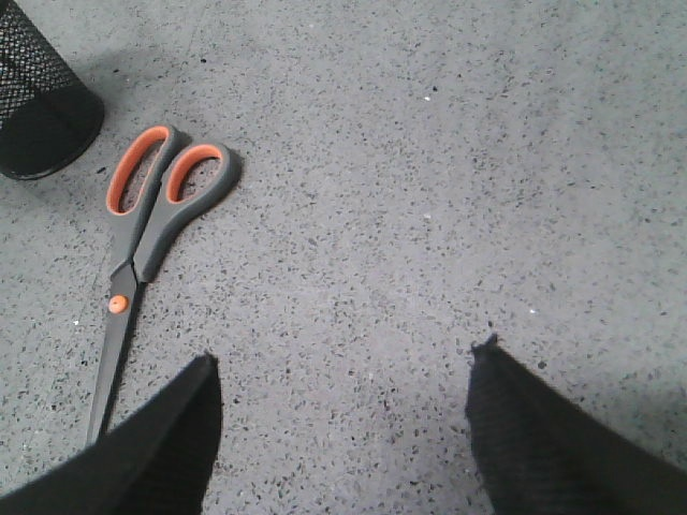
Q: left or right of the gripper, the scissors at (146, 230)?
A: Left, I think.
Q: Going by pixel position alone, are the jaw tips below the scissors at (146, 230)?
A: Yes.
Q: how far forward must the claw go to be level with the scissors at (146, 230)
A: 18.4 cm in the pointing direction.
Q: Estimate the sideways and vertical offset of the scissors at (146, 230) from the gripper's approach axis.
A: It's 11.1 cm to the left and 2.5 cm down.
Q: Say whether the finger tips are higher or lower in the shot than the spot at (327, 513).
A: In the shot, the finger tips appear higher than the spot at (327, 513).
